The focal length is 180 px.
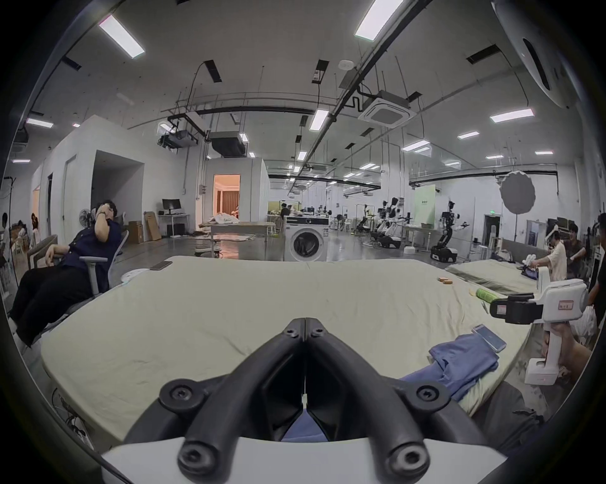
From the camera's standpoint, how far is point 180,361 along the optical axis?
0.285 m

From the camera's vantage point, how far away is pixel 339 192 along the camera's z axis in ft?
28.525

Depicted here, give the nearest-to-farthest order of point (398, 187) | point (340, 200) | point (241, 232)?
point (241, 232)
point (398, 187)
point (340, 200)

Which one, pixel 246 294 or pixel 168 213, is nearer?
pixel 246 294

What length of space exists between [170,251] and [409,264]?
4.335 meters

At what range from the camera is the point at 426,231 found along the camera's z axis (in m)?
4.684

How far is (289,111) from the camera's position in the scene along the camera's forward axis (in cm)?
404.3

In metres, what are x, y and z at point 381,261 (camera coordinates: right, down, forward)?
(0.610, 0.147, 1.312)

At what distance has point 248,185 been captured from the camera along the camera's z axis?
265.08 inches

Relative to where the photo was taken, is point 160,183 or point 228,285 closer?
point 228,285

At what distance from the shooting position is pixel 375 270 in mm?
1079

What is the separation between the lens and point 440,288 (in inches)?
30.34

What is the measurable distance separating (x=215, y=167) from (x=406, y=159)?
8.321 meters

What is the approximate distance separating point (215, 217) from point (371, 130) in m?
8.496

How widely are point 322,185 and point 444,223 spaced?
20.136 ft

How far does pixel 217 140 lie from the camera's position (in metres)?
4.924

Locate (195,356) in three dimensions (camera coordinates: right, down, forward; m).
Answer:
(-0.257, 0.273, 0.316)

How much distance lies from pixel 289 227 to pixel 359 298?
1.738 metres

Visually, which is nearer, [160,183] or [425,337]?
[425,337]

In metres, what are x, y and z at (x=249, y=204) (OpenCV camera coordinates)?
(-2.168, -1.515, 6.877)

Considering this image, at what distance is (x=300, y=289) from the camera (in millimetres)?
775

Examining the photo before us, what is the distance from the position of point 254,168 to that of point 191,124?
3.150m

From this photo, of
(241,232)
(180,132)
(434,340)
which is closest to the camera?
(434,340)
